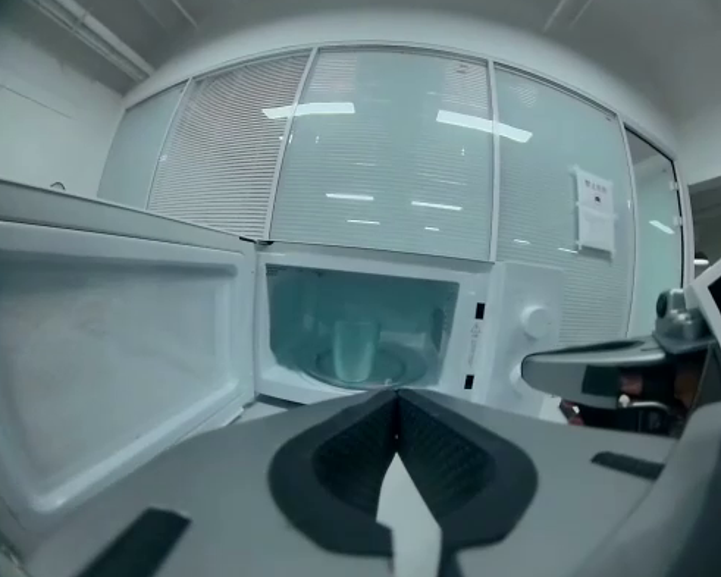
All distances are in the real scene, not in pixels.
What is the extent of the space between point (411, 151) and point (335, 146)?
37.4 cm

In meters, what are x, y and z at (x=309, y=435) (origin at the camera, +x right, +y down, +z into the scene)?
(-0.018, 0.049, 0.068)

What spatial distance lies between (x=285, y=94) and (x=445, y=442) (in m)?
1.583

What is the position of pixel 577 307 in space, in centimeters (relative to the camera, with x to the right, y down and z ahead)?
(113.9, 11.0, 84.3)

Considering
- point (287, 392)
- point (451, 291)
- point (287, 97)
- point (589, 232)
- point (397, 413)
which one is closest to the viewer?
point (397, 413)

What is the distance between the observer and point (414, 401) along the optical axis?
9.3 cm

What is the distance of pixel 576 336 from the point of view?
2.788ft

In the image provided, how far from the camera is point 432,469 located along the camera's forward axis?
73mm

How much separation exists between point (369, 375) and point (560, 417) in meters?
0.350

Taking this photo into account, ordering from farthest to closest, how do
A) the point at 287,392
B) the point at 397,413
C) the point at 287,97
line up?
1. the point at 287,97
2. the point at 287,392
3. the point at 397,413

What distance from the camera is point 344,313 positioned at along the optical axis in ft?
1.053

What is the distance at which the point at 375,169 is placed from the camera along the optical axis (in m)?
0.958

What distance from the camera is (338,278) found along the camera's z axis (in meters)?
0.315

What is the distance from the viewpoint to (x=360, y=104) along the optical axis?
957 millimetres

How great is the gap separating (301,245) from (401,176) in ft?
2.711

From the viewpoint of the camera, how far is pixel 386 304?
0.308m

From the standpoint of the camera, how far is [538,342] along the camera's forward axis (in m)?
0.223

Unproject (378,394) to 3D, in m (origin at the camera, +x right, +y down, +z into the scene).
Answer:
(0.008, 0.051, 0.101)

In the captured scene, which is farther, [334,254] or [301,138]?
[301,138]

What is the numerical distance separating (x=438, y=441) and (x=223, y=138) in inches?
64.03

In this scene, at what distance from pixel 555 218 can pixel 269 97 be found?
1.738 meters

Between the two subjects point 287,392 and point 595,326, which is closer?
point 287,392

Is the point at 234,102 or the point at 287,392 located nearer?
the point at 287,392
